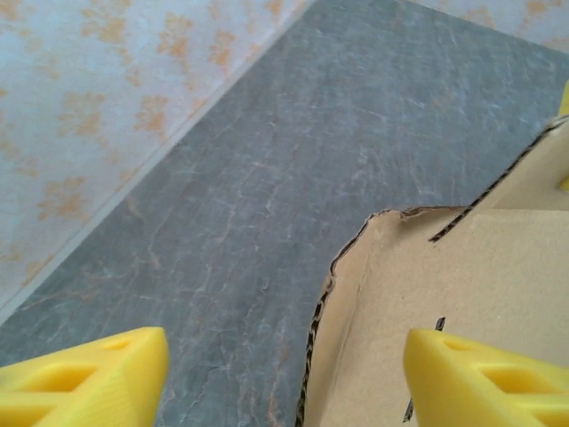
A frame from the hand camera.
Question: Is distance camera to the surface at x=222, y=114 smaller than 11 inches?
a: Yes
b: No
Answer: b

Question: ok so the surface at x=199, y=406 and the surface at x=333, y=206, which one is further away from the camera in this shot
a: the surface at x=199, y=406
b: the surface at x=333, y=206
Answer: b

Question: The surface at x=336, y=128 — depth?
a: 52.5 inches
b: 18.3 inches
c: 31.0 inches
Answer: b

